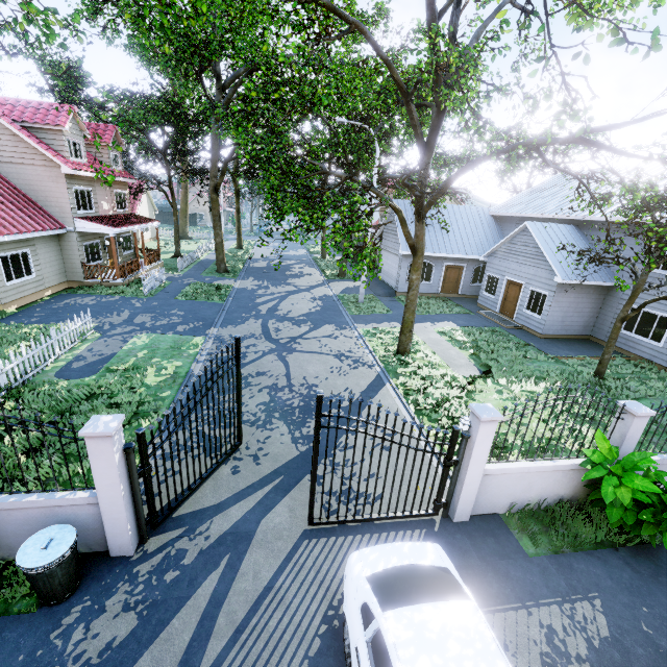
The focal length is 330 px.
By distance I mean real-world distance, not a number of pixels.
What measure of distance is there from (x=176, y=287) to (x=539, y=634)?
2263 cm

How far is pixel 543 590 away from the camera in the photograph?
5629mm

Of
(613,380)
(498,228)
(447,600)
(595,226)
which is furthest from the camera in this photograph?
(498,228)

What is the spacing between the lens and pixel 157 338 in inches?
549

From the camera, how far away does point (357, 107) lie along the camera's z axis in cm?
1831

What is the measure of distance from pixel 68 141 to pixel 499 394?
2423 cm

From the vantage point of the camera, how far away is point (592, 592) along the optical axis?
5660 mm

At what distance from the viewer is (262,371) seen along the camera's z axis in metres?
12.1

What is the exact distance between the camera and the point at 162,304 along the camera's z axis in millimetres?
18016

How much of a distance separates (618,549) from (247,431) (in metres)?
8.33

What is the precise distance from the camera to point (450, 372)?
12805 mm

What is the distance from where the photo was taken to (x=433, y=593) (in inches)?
175

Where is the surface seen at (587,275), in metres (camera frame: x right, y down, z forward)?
(11.28, -2.57, 14.83)

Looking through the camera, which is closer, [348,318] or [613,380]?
[613,380]

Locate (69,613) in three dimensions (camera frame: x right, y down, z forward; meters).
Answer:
(-3.80, 4.02, 4.79)

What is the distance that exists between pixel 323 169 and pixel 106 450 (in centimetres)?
1193

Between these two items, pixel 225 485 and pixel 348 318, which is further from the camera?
pixel 348 318

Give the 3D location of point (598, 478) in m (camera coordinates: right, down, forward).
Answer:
(5.52, 3.03, 6.95)

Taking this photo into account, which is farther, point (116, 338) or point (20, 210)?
point (20, 210)

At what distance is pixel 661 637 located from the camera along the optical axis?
5113 millimetres

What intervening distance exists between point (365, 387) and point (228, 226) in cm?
6178

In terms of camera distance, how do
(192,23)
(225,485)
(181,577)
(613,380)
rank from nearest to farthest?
(181,577) → (225,485) → (192,23) → (613,380)

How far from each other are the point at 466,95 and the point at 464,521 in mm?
9038
